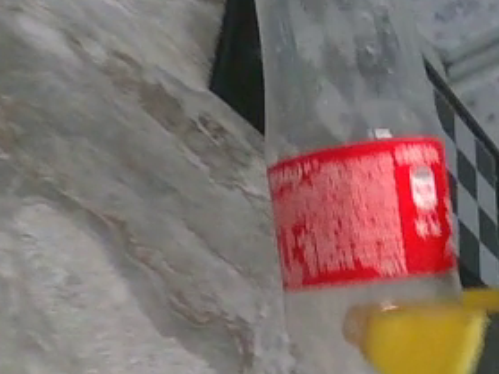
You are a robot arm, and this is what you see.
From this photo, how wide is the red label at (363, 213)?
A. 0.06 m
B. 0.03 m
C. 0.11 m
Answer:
A
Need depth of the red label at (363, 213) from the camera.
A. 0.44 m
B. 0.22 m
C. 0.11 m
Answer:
B
